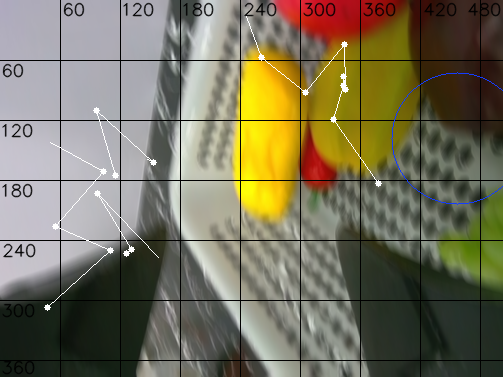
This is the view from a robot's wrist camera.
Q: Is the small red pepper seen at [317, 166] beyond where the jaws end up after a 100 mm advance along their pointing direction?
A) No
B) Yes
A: A) No
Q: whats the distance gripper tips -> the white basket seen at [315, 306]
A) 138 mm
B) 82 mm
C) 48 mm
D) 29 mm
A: B) 82 mm
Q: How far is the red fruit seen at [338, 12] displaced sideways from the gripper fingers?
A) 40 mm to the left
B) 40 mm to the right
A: B) 40 mm to the right
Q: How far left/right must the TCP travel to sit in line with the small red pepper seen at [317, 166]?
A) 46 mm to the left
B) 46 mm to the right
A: B) 46 mm to the right
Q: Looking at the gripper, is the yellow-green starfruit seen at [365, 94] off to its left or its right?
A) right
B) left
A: A) right
